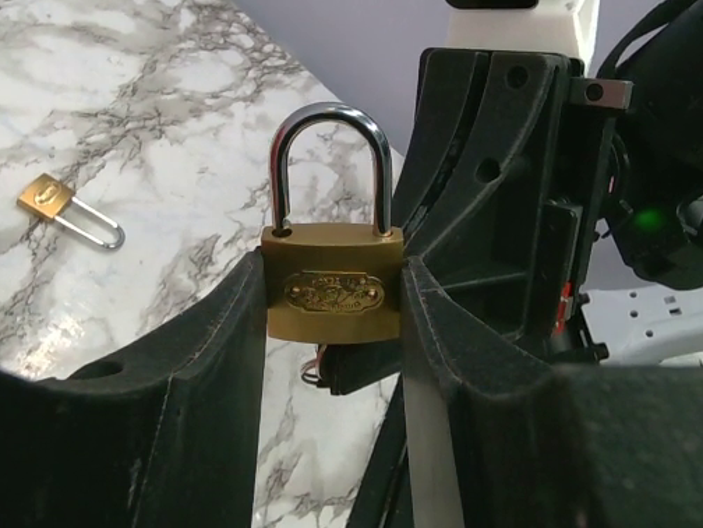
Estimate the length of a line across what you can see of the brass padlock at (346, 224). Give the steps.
Physical size: about 2.9 cm
Edges: (274, 224), (389, 224)
Size in the image = 389 - 274 = 115 px
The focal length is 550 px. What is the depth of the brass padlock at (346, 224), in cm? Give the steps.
Distance from the camera = focal length * physical size / size in the image = 550 * 2.9 / 115 = 13.9 cm
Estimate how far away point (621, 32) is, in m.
0.596
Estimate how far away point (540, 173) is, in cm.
18.6
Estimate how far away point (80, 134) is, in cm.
43.9
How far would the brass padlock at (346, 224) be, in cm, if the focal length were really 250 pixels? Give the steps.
Distance from the camera = focal length * physical size / size in the image = 250 * 2.9 / 115 = 6.3 cm
